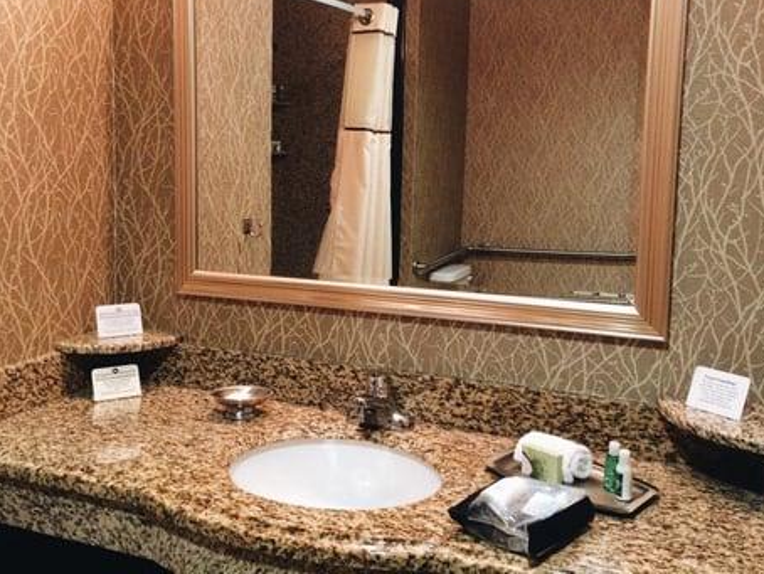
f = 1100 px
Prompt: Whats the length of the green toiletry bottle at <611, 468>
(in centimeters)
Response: around 7.9 cm

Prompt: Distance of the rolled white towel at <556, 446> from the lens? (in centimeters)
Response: around 176.3 cm

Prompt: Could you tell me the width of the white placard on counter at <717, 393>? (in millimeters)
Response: around 92 mm

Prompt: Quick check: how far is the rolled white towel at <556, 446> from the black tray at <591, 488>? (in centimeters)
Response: around 8.4 cm

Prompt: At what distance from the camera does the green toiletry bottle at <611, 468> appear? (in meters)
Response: around 1.727 m

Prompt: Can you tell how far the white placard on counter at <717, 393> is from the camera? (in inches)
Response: around 71.5 in

